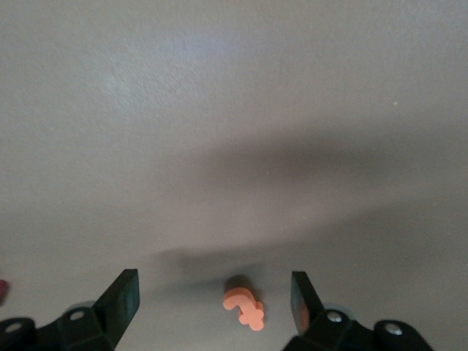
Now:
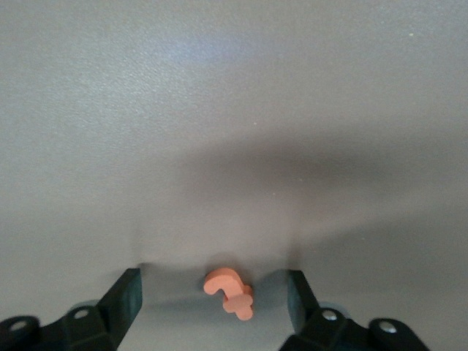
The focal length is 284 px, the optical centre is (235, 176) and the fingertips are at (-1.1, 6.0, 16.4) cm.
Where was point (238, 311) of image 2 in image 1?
[251, 323]
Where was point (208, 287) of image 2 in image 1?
[227, 304]
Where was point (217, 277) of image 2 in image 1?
[234, 296]
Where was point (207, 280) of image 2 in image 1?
[225, 298]
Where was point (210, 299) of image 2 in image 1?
[228, 312]
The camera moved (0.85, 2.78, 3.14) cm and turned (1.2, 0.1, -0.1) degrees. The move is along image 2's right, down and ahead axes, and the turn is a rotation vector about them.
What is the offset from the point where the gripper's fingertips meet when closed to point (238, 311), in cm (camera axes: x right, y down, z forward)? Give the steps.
Match in image 1: (251, 323)
Lens distortion: small
Corrected for the turn = (251, 323) rotated by (-1.2, -0.1, 0.1) degrees = (250, 331)
Shift in y = 331 - 311 = 20 px
Pixels from centre = 331 - 176 = 155 px
Depth = (focal length × move down - pixels from centre × move ahead) / shift = (284 × 2.78 - 155 × 3.14) / 20 = (789.52 - 486.7) / 20 = 302.82 / 20 = 15.1 cm
Right of the camera = (x - centre x) × depth / focal length = (238 - 235) × 15.1 / 284 = 0.2 cm
Down from the camera = (y - centre y) × depth / focal length = (311 - 176) × 15.1 / 284 = 7.2 cm
Offset = (right, down, depth) - fingertips = (0.2, 7.2, 15.1) - (-1.1, 6.0, 16.4) = (1.3, 1.2, -1.3) cm
Between the fingers? maybe
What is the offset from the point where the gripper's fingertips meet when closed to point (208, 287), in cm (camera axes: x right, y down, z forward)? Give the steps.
Match in image 1: (227, 304)
Lens distortion: small
Corrected for the turn = (227, 304) rotated by (-1.2, -0.1, 0.1) degrees = (226, 311)
Shift in y = 311 - 287 = 24 px
Pixels from centre = 311 - 176 = 135 px
Depth = (focal length × move down - pixels from centre × move ahead) / shift = (284 × 2.78 - 135 × 3.14) / 24 = (789.52 - 423.9) / 24 = 365.62 / 24 = 15.2 cm
Right of the camera = (x - centre x) × depth / focal length = (208 - 235) × 15.2 / 284 = -1.4 cm
Down from the camera = (y - centre y) × depth / focal length = (287 - 176) × 15.2 / 284 = 5.9 cm
Offset = (right, down, depth) - fingertips = (-1.4, 5.9, 15.2) - (-1.1, 6.0, 16.4) = (-0.3, -0.1, -1.2) cm
Between the fingers? yes
